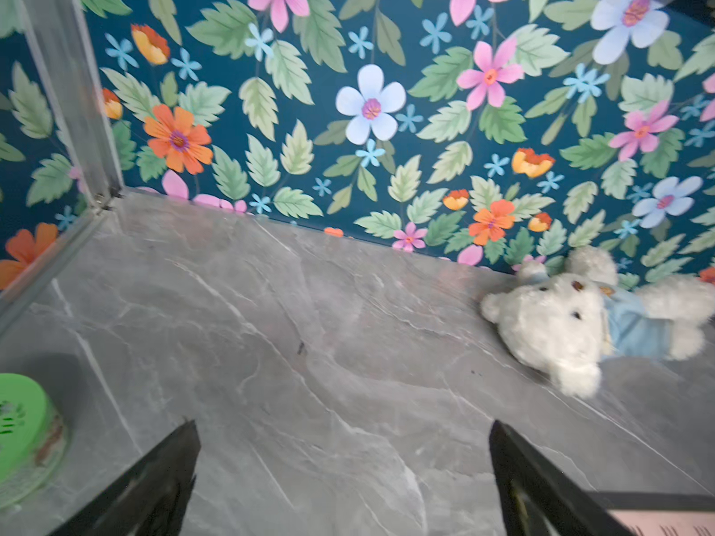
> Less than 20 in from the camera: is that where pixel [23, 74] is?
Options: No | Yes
Yes
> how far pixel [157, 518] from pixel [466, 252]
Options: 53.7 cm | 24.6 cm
53.7 cm
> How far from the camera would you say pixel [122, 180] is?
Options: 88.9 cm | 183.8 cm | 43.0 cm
43.0 cm
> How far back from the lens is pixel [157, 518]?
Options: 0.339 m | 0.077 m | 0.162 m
0.077 m
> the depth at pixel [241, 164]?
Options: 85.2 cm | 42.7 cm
42.7 cm
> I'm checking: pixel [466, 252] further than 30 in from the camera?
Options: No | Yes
No
